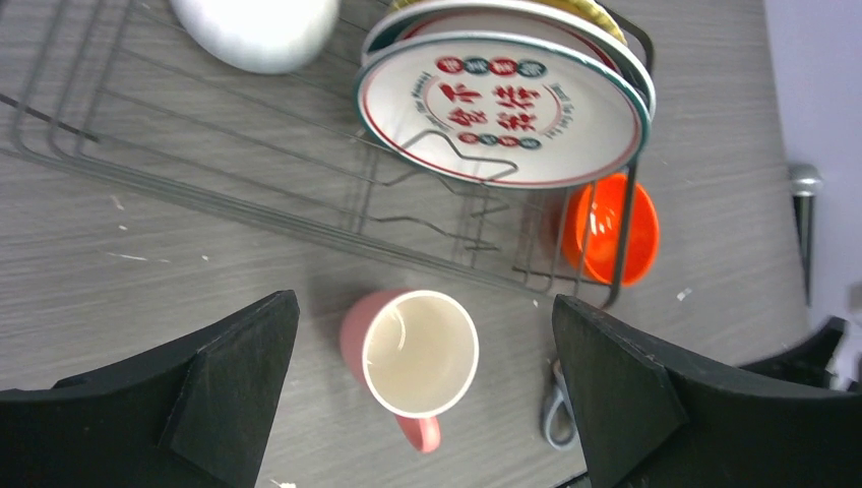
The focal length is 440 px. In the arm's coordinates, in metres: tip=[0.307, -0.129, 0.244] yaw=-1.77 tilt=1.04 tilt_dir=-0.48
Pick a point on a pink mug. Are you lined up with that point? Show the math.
Pink mug: pixel (408, 329)
Going straight down, the gripper lands at: (306, 296)
Offset right in the image: about 0.083 m
Offset up in the image: about -0.029 m
Image right, in the arm's axes = (cos(yaw), sin(yaw)) = (cos(-1.77), sin(-1.77)) = (-0.198, -0.980)
Image up, in the arm's axes = (-sin(yaw), cos(yaw)) = (0.980, -0.198)
Move = offset right * image right + offset up * image up = 0.083 * (-0.198, -0.980) + (-0.029) * (0.980, -0.198) = (-0.045, -0.076) m
New position = tip + move = (0.307, -0.129) + (-0.045, -0.076) = (0.262, -0.205) m
Distance to move = sqrt((-0.045)^2 + (-0.076)^2) = 0.088 m
Lined up (within 0.02 m)? 0.088 >= 0.02, so no
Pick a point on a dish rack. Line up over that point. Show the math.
Dish rack: pixel (220, 139)
Going straight down, the gripper lands at: (306, 296)
Offset right in the image: about -0.069 m
Offset up in the image: about 0.118 m
Image right, in the arm's axes = (cos(yaw), sin(yaw)) = (cos(-1.77), sin(-1.77)) = (-0.198, -0.980)
Image up, in the arm's axes = (-sin(yaw), cos(yaw)) = (0.980, -0.198)
Move = offset right * image right + offset up * image up = -0.069 * (-0.198, -0.980) + 0.118 * (0.980, -0.198) = (0.129, 0.044) m
New position = tip + move = (0.307, -0.129) + (0.129, 0.044) = (0.436, -0.085) m
Distance to move = sqrt(0.129^2 + 0.044^2) = 0.136 m
Lined up before the move (within 0.02 m)? 0.136 >= 0.02, so no
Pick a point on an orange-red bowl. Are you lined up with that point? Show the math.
Orange-red bowl: pixel (603, 219)
Going straight down, the gripper lands at: (306, 296)
Offset right in the image: about 0.291 m
Offset up in the image: about 0.077 m
Image right, in the arm's axes = (cos(yaw), sin(yaw)) = (cos(-1.77), sin(-1.77)) = (-0.198, -0.980)
Image up, in the arm's axes = (-sin(yaw), cos(yaw)) = (0.980, -0.198)
Move = offset right * image right + offset up * image up = 0.291 * (-0.198, -0.980) + 0.077 * (0.980, -0.198) = (0.018, -0.300) m
New position = tip + move = (0.307, -0.129) + (0.018, -0.300) = (0.325, -0.429) m
Distance to move = sqrt(0.018^2 + (-0.300)^2) = 0.301 m
Lined up (within 0.02 m)? 0.301 >= 0.02, so no
